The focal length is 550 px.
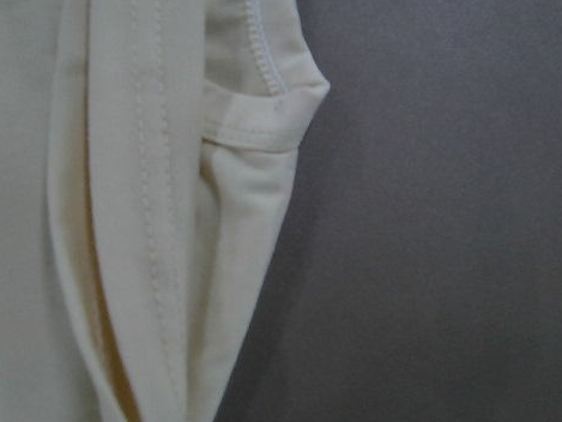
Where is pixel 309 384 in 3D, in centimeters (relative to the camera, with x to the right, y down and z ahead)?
(0.8, 5.0, 16.0)

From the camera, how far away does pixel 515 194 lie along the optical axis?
171 millimetres

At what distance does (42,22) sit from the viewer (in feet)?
0.558

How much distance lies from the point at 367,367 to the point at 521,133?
0.088 metres

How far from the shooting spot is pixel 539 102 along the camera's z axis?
17.5cm

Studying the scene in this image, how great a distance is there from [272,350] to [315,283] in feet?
0.076

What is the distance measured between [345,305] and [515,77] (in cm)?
9.2

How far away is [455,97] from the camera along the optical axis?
17.4 centimetres

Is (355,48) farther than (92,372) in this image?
Yes

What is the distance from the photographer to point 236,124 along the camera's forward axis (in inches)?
6.50

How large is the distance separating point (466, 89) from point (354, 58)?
37 millimetres

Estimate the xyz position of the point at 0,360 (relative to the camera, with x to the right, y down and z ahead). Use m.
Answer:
(-0.077, 0.041, 0.156)

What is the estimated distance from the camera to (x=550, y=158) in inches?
6.80

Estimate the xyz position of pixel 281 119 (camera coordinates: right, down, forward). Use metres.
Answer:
(0.000, -0.027, 0.165)

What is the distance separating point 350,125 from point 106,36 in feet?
0.250

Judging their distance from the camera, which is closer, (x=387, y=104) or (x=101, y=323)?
(x=101, y=323)

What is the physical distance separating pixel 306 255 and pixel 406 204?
1.38 inches

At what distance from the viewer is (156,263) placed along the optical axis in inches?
5.91

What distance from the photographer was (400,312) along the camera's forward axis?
0.164 m

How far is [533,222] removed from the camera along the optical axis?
0.170 meters
